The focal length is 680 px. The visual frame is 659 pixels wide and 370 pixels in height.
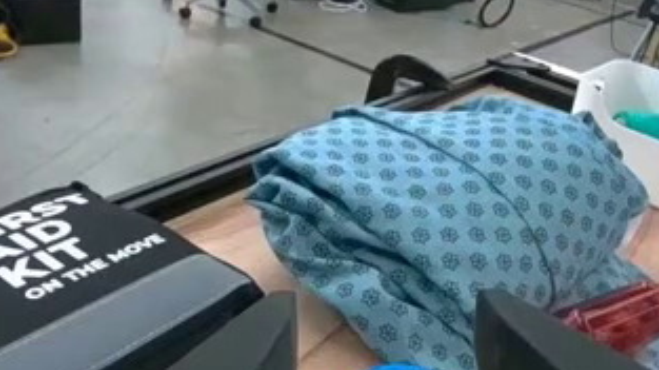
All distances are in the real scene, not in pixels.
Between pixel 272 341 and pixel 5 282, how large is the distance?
20.4 centimetres

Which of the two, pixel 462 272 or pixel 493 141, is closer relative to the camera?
pixel 462 272

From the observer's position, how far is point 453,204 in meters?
0.361

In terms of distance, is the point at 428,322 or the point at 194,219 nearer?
the point at 428,322

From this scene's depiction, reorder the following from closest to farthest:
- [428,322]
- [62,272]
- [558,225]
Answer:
[62,272], [428,322], [558,225]

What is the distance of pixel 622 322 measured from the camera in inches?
13.60

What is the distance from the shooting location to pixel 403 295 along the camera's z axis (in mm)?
354

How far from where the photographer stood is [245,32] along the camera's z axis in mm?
3669

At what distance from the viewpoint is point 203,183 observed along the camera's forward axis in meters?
0.445

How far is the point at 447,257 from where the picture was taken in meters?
0.343

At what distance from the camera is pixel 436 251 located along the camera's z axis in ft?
1.130

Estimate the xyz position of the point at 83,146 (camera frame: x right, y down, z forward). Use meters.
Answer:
(-0.825, -0.130, 2.282)

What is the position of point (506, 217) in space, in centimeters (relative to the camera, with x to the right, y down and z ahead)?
(9.4, 1.7, 36.1)

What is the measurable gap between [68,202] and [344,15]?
4135mm

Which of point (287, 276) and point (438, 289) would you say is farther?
point (287, 276)

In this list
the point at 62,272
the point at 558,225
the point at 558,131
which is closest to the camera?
the point at 62,272

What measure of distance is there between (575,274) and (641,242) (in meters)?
0.159

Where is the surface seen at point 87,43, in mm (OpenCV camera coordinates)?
(-1114, -653, 3141)

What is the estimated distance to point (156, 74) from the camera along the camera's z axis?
2.948 m

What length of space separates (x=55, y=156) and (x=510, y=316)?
2278mm

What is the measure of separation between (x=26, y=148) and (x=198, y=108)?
708 millimetres

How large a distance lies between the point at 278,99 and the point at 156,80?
1.701 feet

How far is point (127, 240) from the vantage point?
0.288 metres
